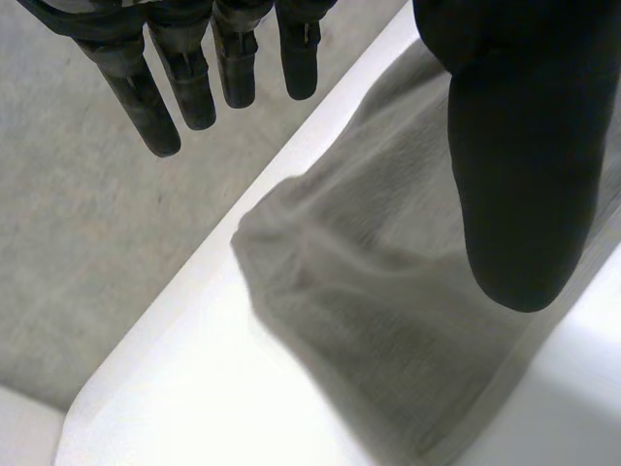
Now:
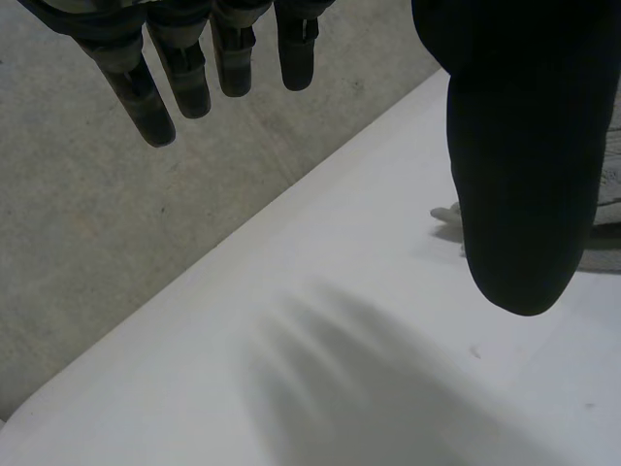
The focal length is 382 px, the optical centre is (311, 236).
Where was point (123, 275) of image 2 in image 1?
[137, 267]
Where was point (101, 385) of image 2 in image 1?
[140, 370]
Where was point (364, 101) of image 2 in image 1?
[336, 51]
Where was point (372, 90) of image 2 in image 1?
[342, 38]
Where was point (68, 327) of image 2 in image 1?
[98, 323]
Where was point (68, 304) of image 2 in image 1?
[93, 303]
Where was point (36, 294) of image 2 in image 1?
[62, 299]
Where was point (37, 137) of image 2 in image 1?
[23, 152]
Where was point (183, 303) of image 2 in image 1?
[198, 284]
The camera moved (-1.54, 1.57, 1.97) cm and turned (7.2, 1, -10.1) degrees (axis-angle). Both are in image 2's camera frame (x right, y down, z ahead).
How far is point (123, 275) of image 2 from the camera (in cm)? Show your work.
Match in image 1: (137, 267)
Lens distortion: small
Without the rotation = (137, 267) rotated by (-7.2, -1, 10.1) degrees = (119, 284)
Disparity in y = 284 - 275 = 9 px, too small to triangulate
Depth ~ 59.2 cm
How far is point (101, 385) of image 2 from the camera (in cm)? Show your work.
Match in image 1: (140, 370)
Lens distortion: small
Without the rotation = (140, 370) rotated by (-7.2, -1, 10.1) degrees = (97, 392)
Disparity in y = 392 - 385 = 7 px, too small to triangulate
Depth ~ 43.4 cm
